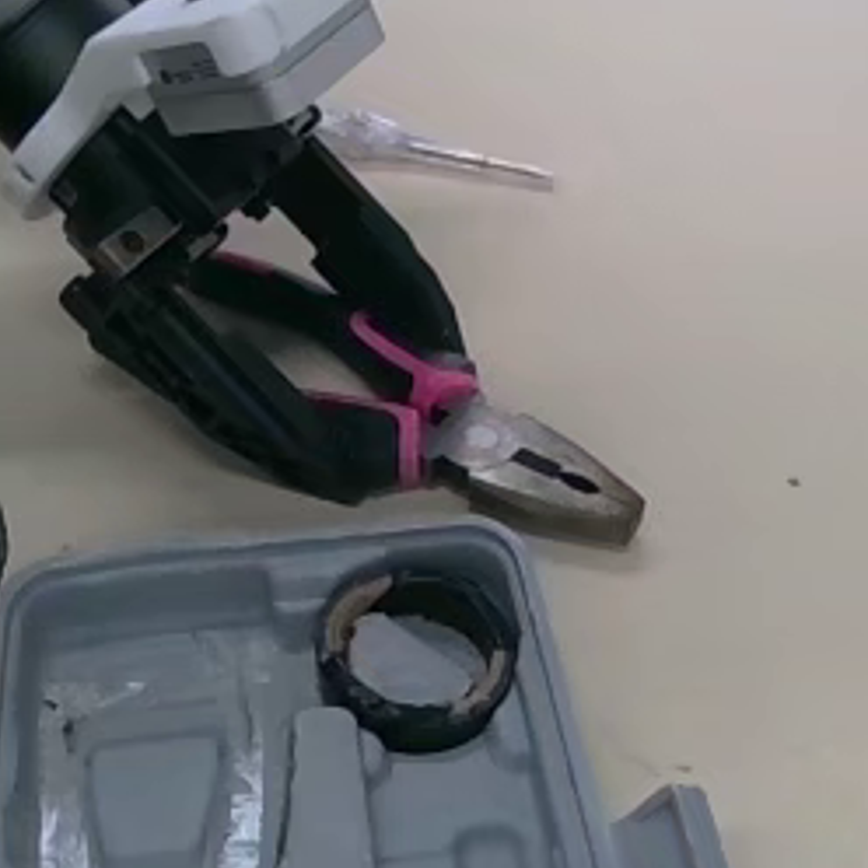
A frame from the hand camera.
The black tape roll sits 31.1 centimeters from the camera.
For the black tape roll, the width is 4.5 centimeters.
